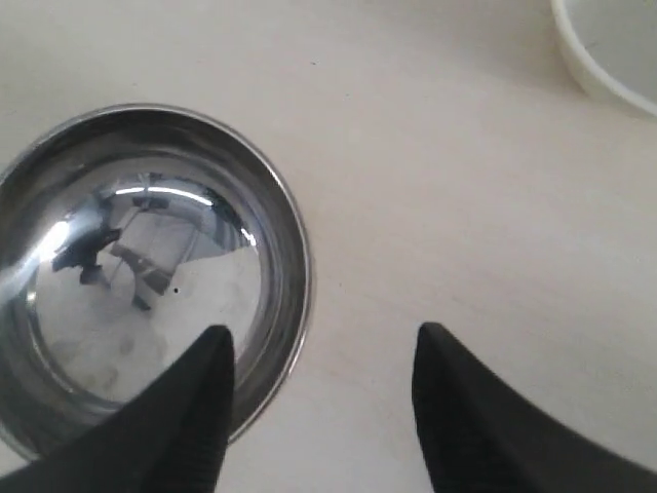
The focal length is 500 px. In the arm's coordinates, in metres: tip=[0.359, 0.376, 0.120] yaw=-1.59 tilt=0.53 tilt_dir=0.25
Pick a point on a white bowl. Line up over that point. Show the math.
White bowl: pixel (610, 50)
Spot straight below the gripper: (357, 333)
Error right in the picture ≈ 0.118 m
Error up in the picture ≈ 0.134 m
Picture right, in the arm's axes = (cos(yaw), sin(yaw)) = (cos(-1.59), sin(-1.59)) = (-0.019, -1.000)
Picture up, in the arm's axes = (-sin(yaw), cos(yaw)) = (1.000, -0.019)
Move = error right · picture right + error up · picture up = 0.118 · (-0.019, -1.000) + 0.134 · (1.000, -0.019) = (0.132, -0.121) m
New position = tip + move = (0.359, 0.376) + (0.132, -0.121) = (0.491, 0.255) m
Length of the move = √(0.132² + (-0.121)²) = 0.179 m
Lined up before moving (within 0.02 m)? 0.179 ≥ 0.02, so no
